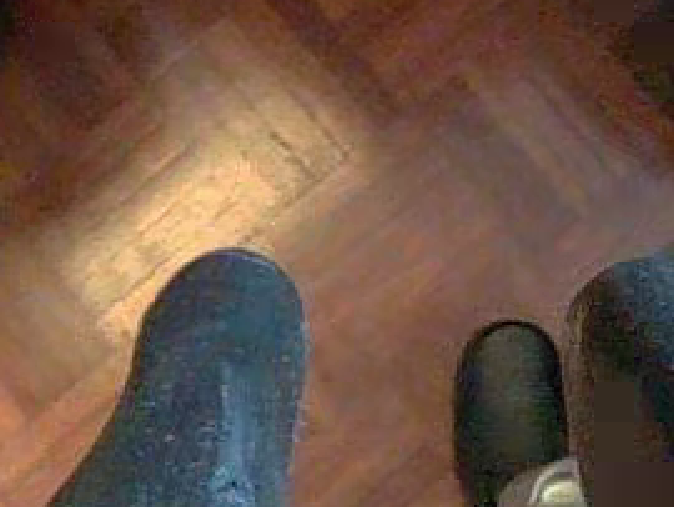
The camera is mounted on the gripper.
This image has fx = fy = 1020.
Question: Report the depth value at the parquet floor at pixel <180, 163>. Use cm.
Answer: 67.6

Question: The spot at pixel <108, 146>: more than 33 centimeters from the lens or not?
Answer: yes

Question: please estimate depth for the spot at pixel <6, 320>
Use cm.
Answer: 68.5

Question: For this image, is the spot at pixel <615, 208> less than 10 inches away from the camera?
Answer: no

